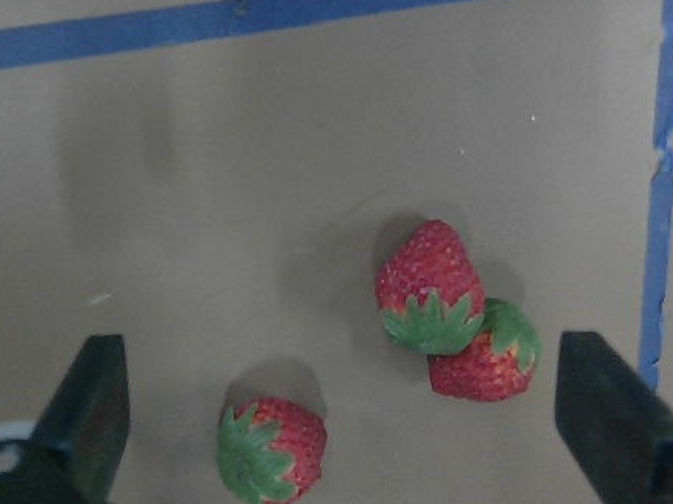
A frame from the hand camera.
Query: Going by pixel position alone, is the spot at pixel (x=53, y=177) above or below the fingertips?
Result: above
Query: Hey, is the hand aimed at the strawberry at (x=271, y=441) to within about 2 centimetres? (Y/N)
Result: N
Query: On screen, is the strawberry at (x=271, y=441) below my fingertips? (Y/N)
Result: Y
